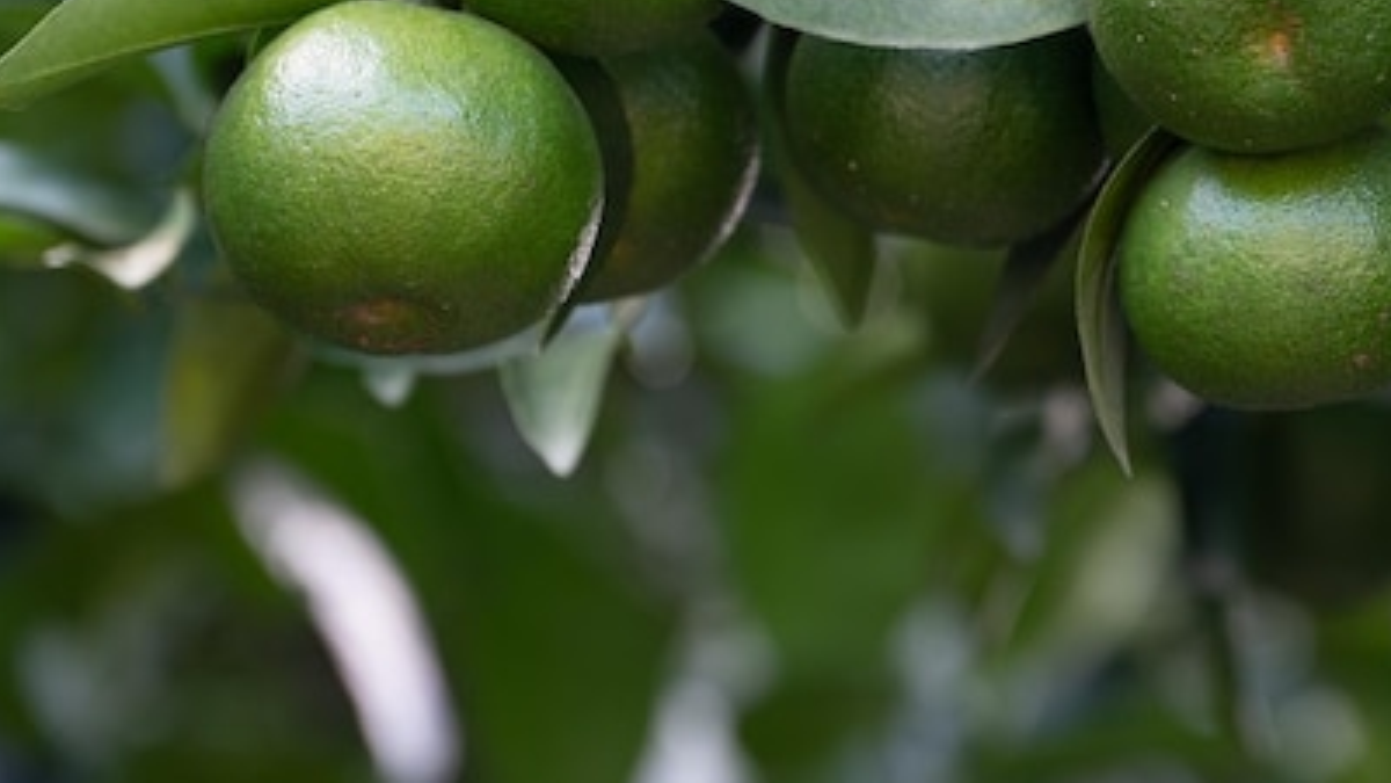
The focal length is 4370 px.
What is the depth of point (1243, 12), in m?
0.663
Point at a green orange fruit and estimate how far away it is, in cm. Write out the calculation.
Position in the image: (405, 179)
Edges: (206, 144), (599, 214)
Apparent span = sqrt((599 - 206)**2 + (214 - 144)**2) = 399 px
True span ~ 6.2 cm
Distance from the camera = focal length * true span / apparent span = 4370 * 6.2 / 399 = 67.9 cm
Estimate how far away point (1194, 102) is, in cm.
66.7
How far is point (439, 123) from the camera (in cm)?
67.4
